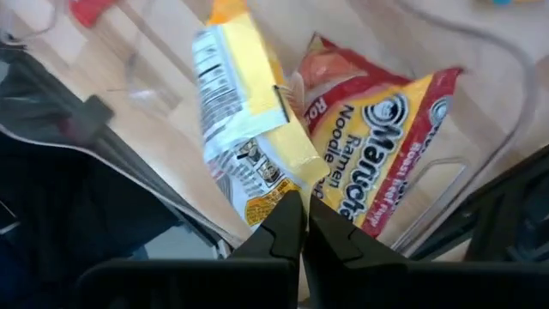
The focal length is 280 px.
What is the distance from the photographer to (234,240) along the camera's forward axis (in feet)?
0.965

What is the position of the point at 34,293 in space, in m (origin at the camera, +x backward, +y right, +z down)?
(-0.555, -0.479, 0.275)

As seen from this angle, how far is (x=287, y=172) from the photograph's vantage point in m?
0.110

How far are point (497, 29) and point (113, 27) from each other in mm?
307

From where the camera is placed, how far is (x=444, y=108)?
5.74 inches

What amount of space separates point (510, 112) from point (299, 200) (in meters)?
0.214

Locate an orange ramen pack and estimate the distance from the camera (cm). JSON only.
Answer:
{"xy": [377, 147], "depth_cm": 15.8}

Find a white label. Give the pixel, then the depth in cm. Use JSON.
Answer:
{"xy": [246, 112], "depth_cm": 11.3}

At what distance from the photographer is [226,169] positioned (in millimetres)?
122

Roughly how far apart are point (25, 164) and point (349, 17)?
667mm

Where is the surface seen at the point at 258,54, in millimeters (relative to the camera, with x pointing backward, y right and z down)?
(-117, -7, -43)

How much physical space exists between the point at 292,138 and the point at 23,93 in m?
0.317

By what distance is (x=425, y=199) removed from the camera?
0.801ft

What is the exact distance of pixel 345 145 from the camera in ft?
0.552

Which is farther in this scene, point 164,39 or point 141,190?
point 141,190

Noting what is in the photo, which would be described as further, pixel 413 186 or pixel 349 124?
pixel 413 186

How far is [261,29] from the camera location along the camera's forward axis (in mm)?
225

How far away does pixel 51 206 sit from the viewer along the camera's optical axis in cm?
55.8

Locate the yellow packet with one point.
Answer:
(276, 196)
